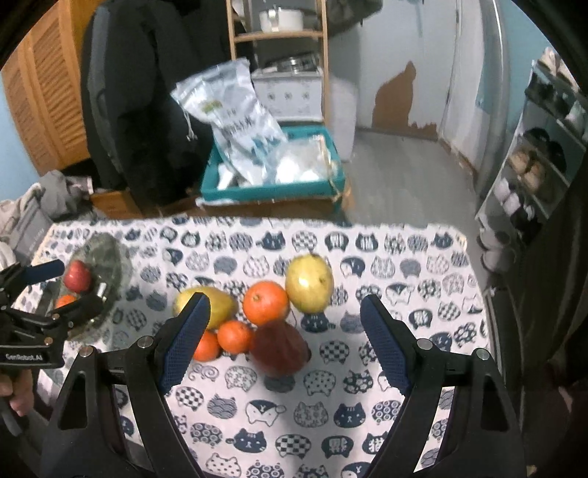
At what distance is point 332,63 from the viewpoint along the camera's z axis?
0.75 m

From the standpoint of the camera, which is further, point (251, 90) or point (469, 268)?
point (251, 90)

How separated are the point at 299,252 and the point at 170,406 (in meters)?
0.31

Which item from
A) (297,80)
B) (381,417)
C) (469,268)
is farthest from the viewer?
(297,80)

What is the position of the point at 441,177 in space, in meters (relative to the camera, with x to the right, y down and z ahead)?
(0.935, -0.361, 1.081)

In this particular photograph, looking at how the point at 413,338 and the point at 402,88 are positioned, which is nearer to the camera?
the point at 413,338

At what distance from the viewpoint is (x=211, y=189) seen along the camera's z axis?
51.2 centimetres

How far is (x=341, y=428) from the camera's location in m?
0.20

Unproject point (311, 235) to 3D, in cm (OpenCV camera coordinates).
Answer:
(4.6, -0.4, 37.3)

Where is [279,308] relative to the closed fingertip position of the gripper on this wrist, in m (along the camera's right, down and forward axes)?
(-0.007, 0.052, 0.148)

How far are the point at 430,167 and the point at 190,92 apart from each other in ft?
4.40

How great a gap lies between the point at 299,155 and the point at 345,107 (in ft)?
2.05

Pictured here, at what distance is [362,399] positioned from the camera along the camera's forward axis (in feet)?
0.73

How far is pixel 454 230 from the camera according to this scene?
33.9cm

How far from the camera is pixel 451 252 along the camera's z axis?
0.32 meters

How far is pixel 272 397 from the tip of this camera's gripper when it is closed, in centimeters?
19.8

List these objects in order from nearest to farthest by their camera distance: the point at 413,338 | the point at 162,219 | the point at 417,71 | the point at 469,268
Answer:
the point at 413,338
the point at 469,268
the point at 162,219
the point at 417,71

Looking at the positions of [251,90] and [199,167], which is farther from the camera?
[199,167]

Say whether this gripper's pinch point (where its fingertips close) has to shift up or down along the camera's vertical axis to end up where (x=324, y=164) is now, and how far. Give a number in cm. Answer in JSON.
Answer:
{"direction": "up", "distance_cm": 21.1}

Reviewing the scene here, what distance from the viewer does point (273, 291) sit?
284 mm

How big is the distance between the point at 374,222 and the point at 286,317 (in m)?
0.71

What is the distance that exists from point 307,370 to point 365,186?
0.96 meters

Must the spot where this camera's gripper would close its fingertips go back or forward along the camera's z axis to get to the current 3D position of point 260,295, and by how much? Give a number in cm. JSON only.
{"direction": "forward", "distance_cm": 15.1}

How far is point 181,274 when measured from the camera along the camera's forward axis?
1.157ft

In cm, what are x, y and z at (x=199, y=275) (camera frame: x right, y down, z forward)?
(-13.9, 6.2, 35.3)

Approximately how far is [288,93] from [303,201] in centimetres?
36.6

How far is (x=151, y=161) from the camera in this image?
58.3 centimetres
